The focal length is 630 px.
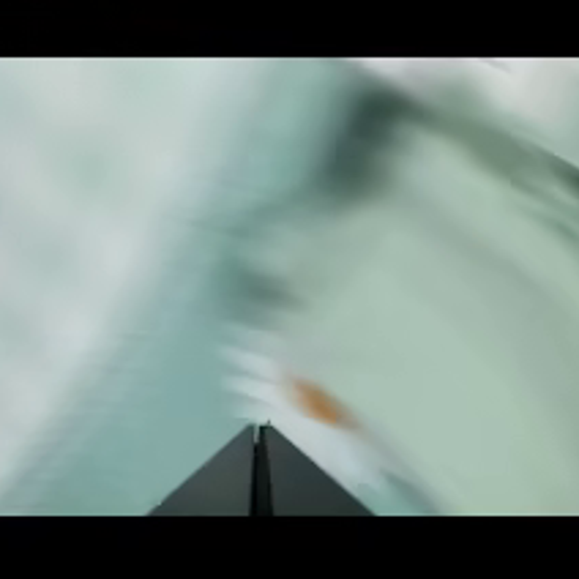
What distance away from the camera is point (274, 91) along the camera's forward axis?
428 millimetres

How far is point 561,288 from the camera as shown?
36.7 centimetres

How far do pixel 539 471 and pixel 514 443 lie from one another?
0.020 m

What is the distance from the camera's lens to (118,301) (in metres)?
0.484

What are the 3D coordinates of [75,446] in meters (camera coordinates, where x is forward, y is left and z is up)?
(0.505, 0.178, -0.130)

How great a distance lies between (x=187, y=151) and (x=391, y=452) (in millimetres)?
250

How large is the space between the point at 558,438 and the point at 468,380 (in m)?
0.058

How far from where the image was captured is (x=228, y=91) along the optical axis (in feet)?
1.424

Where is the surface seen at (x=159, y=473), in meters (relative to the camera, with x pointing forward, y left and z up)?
(0.487, 0.103, -0.147)

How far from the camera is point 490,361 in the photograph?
14.97 inches

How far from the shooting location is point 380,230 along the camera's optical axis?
1.305 feet

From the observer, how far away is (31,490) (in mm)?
520

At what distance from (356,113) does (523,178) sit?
108 mm

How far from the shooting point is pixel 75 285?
19.35 inches

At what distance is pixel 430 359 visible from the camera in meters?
0.389

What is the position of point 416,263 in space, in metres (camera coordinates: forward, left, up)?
(0.390, -0.078, 0.016)

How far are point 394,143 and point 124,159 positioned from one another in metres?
0.198

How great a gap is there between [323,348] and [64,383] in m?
0.235
